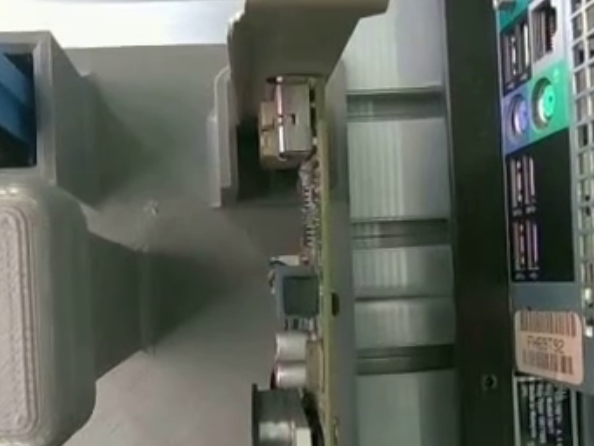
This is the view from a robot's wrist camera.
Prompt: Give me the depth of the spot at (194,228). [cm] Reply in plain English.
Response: Looking through the camera, the spot at (194,228) is about 20.8cm away.

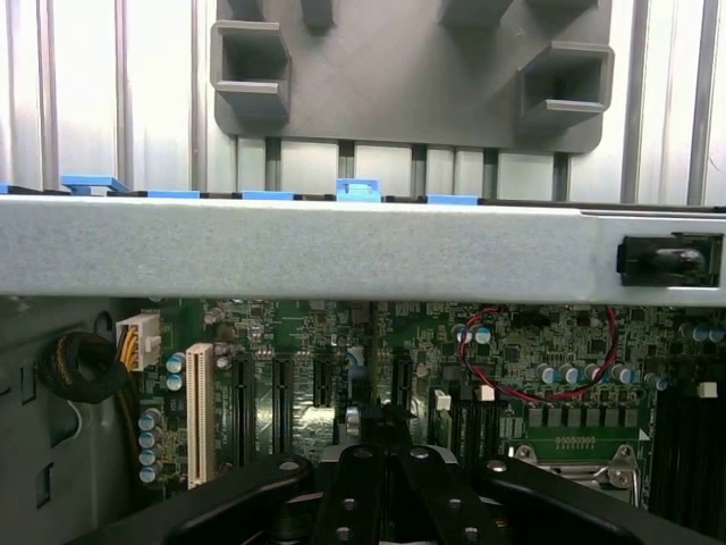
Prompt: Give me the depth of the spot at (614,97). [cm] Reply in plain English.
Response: Looking through the camera, the spot at (614,97) is about 24.7cm away.

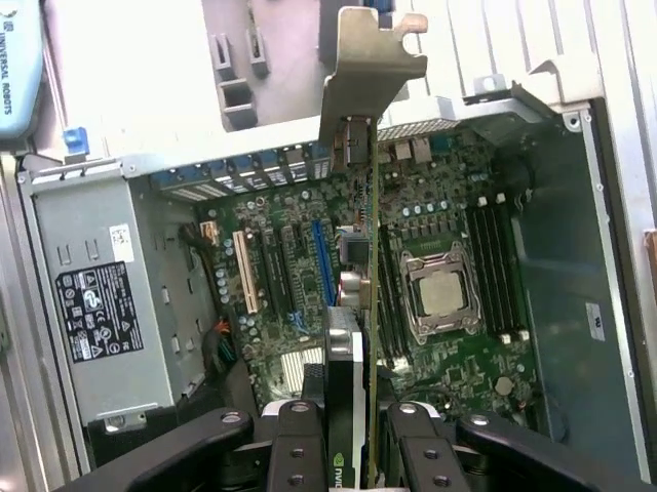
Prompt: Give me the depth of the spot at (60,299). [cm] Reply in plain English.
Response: Looking through the camera, the spot at (60,299) is about 28.0cm away.

